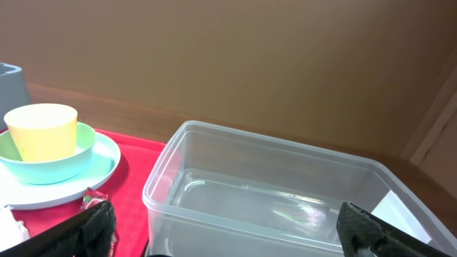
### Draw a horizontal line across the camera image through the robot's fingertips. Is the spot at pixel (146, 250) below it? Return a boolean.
true

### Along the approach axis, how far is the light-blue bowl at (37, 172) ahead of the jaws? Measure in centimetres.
17.2 centimetres

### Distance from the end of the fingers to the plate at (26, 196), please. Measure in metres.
0.321 metres

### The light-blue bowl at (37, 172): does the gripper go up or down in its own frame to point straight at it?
down

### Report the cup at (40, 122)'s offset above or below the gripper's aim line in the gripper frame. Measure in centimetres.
down: 4.4 centimetres

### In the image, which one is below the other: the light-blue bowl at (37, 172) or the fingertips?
the fingertips

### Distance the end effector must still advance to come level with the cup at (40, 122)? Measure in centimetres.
19.5 centimetres

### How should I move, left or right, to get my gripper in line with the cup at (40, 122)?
left

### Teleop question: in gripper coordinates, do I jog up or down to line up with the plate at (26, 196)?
down

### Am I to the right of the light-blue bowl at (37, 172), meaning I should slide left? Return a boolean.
true

